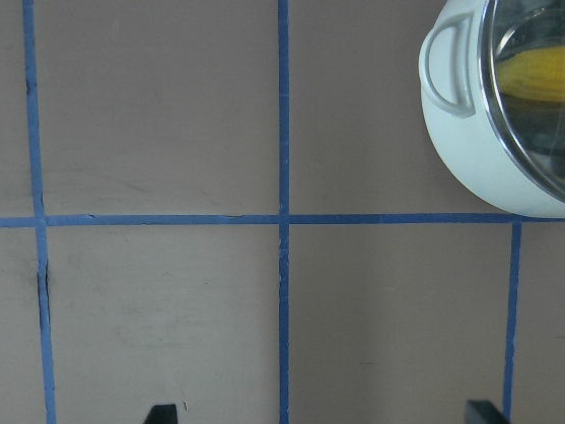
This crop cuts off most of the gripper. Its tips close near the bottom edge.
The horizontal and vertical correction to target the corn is 22 centimeters to the right and 17 centimeters up.
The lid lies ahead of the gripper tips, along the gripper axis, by 24 centimeters.
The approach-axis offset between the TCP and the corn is 24 centimeters.
